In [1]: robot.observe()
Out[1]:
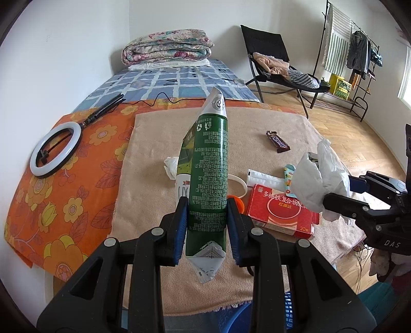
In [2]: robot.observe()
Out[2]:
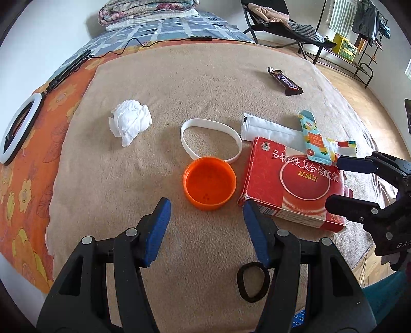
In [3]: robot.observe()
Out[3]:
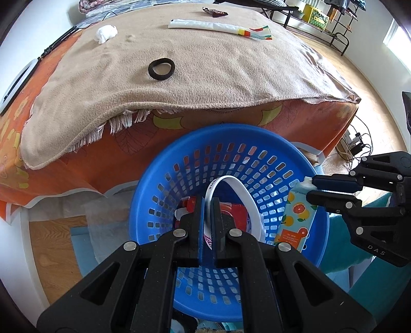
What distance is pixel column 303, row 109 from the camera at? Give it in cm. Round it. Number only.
20

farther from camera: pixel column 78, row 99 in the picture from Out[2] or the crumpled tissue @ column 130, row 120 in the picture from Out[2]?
pixel column 78, row 99 in the picture from Out[2]

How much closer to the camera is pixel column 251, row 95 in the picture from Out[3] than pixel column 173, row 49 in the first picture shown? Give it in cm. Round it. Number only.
82

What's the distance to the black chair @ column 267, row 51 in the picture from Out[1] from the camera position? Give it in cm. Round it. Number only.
121

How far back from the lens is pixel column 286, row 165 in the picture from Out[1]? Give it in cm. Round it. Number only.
33

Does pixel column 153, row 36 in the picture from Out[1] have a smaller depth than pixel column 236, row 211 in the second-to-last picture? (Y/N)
N.

